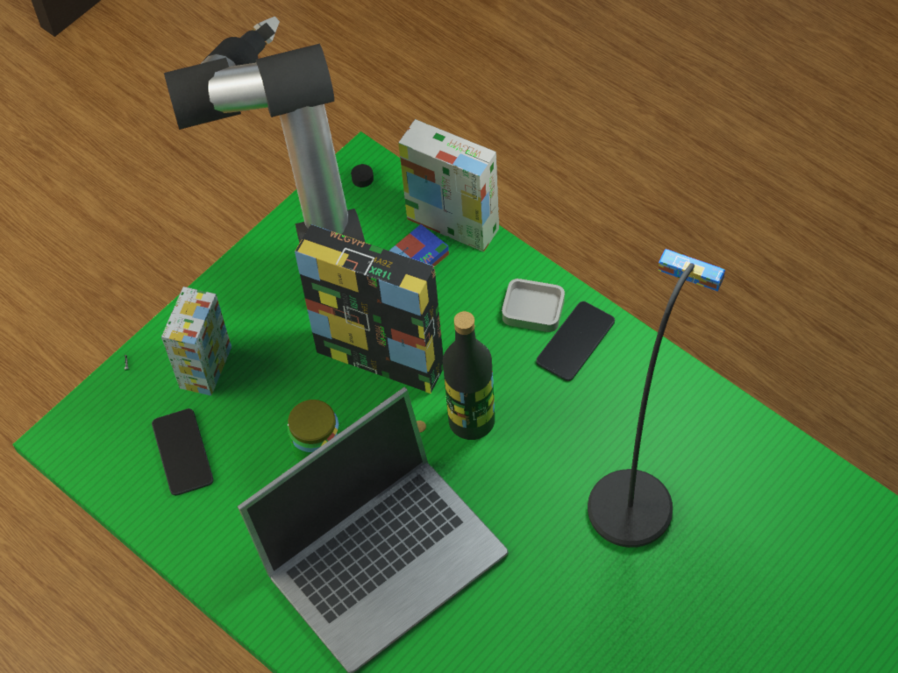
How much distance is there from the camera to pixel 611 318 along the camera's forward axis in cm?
291.9

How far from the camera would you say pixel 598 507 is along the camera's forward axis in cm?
272.4

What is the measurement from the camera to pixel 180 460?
2816 mm

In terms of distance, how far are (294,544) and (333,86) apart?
1.87m

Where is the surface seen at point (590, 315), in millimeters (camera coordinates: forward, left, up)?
(2925, -237, 36)

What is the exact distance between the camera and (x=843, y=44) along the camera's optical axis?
429.3cm

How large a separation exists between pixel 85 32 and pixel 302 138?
1.90 m

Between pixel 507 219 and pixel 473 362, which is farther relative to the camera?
pixel 507 219

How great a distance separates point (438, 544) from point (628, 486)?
311 millimetres

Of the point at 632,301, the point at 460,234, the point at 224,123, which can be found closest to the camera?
the point at 460,234

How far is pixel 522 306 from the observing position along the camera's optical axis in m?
2.95

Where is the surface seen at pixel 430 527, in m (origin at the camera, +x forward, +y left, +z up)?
(2.726, 0.029, -0.299)

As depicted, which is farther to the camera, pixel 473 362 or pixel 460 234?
pixel 460 234

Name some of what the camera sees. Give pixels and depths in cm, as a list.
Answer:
- phone (575, 341): 289.9 cm
- box (372, 308): 271.3 cm

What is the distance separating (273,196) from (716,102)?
42.85 inches

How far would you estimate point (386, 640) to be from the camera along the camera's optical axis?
263.1cm

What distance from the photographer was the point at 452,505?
274.6 cm

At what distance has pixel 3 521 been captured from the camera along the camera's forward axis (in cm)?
370.9
